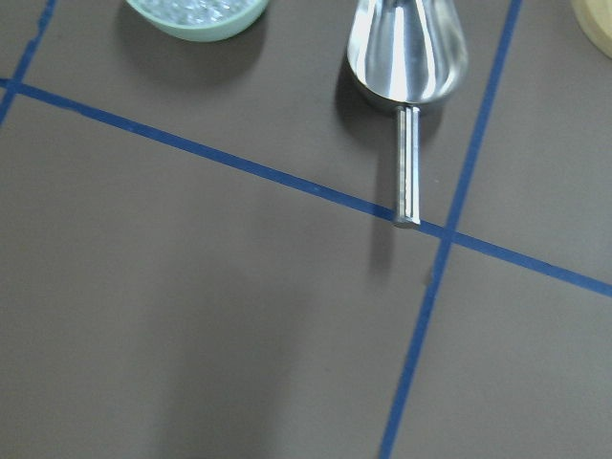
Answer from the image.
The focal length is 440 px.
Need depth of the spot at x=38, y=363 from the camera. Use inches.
14.0 inches
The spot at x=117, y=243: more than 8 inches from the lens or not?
yep
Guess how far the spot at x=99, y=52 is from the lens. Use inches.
15.5 inches
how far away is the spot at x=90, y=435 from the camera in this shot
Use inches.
13.7 inches
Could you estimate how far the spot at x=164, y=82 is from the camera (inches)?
15.4 inches
